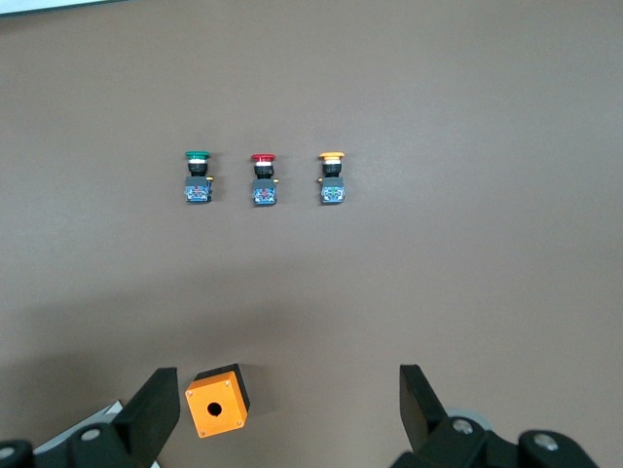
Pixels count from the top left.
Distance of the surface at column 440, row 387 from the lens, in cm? That's 63.3 centimetres.
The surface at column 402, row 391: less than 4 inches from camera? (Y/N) N
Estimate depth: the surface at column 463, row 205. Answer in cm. Looks like 61.0 centimetres.
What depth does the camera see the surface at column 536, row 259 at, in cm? 61.5 centimetres from the camera.
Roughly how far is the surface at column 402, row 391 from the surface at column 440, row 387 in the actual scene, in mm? Around 552 millimetres.
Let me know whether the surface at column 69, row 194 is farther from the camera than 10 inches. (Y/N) Y
